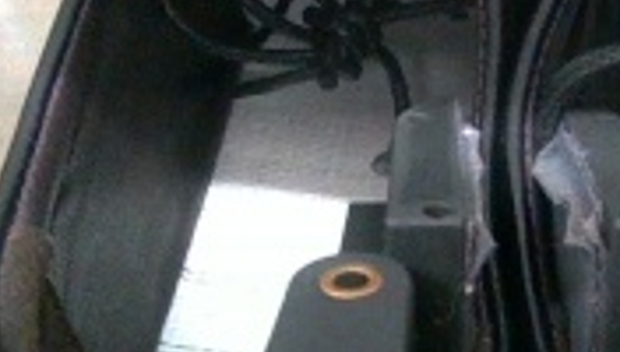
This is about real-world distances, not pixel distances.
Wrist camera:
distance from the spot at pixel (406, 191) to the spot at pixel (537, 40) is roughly 1.2 in
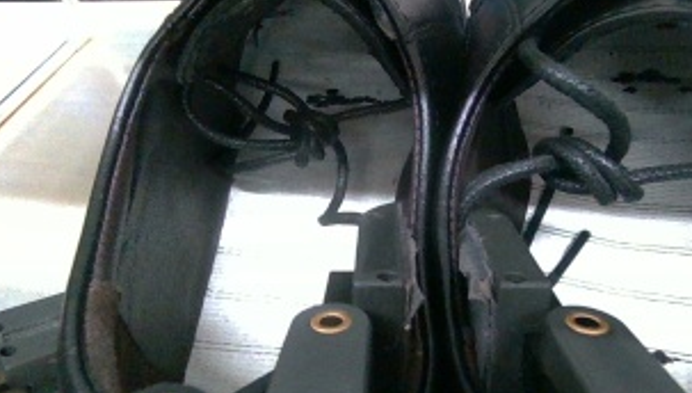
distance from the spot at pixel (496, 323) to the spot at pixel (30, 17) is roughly 21.2 in
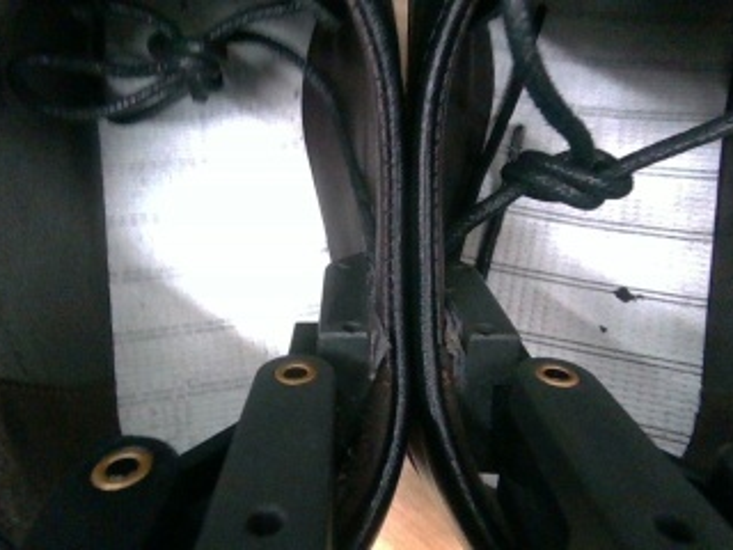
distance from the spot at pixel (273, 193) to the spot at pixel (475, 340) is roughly 4.2 in
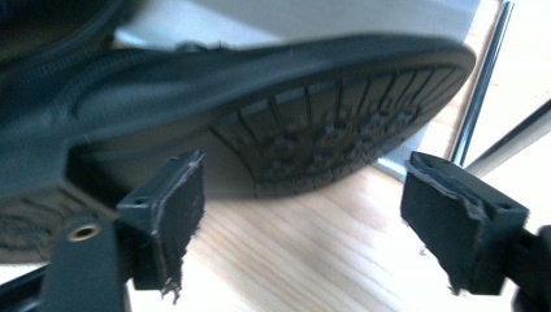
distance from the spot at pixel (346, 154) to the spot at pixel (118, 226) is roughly 4.6 in
